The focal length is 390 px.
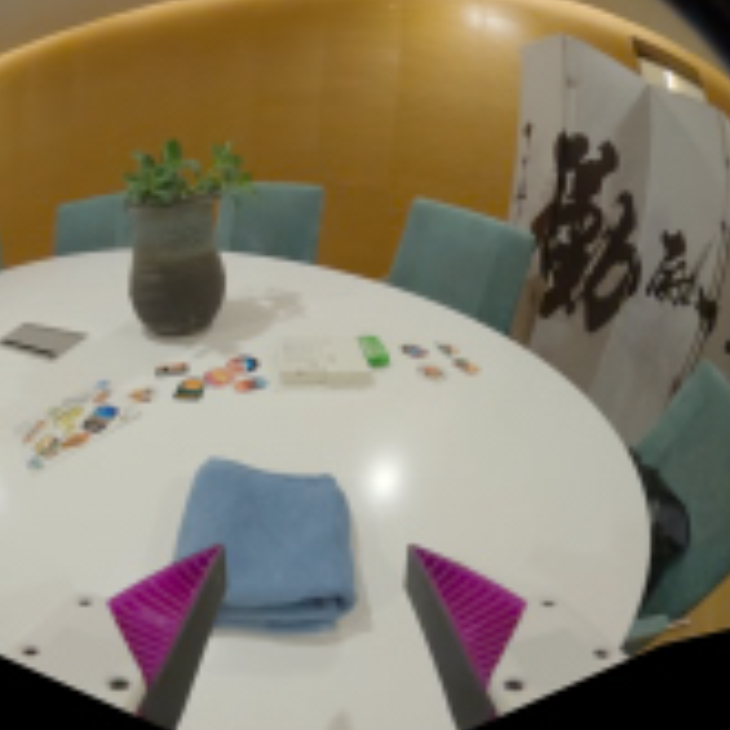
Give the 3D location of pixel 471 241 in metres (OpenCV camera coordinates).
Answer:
(0.378, -0.437, 1.278)

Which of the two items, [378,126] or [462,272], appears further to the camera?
[378,126]

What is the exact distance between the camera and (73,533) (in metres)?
0.319

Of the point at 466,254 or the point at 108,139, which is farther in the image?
the point at 108,139

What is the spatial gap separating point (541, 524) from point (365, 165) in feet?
8.390

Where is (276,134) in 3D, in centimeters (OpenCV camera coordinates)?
(-56.4, -165.2, 234.0)

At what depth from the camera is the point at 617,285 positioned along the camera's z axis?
1.309 meters

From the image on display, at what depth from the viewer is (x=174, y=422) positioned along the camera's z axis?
512 mm

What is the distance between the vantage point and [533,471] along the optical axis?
1.724 ft

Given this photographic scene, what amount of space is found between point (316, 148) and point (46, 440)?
256.7 cm

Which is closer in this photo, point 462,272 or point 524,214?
point 462,272

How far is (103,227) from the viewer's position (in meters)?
1.448

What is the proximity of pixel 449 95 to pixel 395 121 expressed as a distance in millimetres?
434

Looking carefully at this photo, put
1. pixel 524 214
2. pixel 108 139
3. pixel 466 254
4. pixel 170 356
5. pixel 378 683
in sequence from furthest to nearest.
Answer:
pixel 108 139 > pixel 524 214 > pixel 466 254 > pixel 170 356 > pixel 378 683

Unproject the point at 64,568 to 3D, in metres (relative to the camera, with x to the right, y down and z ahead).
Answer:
(-0.322, 0.214, 0.277)

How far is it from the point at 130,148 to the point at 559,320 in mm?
3014

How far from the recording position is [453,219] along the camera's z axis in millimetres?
1304

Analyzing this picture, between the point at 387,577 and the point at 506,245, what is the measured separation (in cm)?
114.7

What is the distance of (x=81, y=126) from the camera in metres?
1.934

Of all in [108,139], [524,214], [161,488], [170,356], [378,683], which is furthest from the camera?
[108,139]

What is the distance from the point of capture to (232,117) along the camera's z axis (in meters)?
2.238

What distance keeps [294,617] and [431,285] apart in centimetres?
126.8

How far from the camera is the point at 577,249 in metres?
1.254
